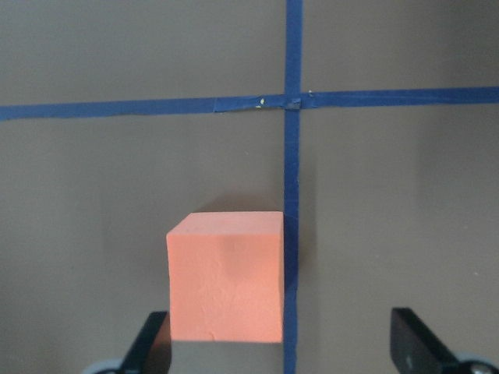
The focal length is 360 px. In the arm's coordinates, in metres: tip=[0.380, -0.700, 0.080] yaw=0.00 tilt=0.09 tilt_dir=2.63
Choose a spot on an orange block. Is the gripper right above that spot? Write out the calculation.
Orange block: pixel (227, 276)
Spot straight below the gripper: (278, 297)
Gap right in the picture ~ -0.026 m
Gap up in the picture ~ 0.011 m
Picture right, in the arm's axes = (cos(yaw), sin(yaw)) = (cos(0.00), sin(0.00)) = (1.000, 0.000)
Picture up, in the arm's axes = (-sin(yaw), cos(yaw)) = (0.000, 1.000)
Move = gap right * picture right + gap up * picture up = -0.026 * (1.000, 0.000) + 0.011 * (0.000, 1.000) = (-0.026, 0.011) m
Goal = tip + move = (0.380, -0.700) + (-0.026, 0.011) = (0.354, -0.689) m
Distance to move = sqrt((-0.026)**2 + 0.011**2) = 0.028 m
Lined up (within 0.02 m)? 0.028 >= 0.02, so no
